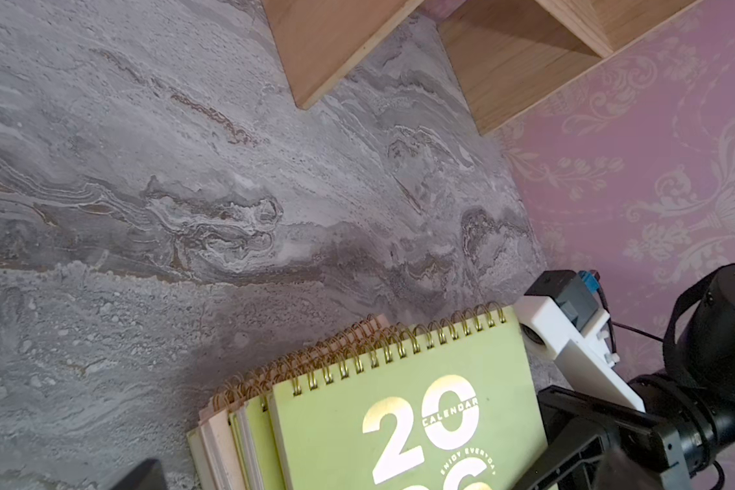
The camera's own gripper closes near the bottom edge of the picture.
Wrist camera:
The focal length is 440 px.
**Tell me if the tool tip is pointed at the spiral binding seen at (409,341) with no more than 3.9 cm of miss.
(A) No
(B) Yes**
(A)

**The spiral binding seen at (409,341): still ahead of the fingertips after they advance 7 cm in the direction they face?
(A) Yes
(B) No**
(A)

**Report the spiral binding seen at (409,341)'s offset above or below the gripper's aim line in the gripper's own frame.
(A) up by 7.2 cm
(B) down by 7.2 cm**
(B)

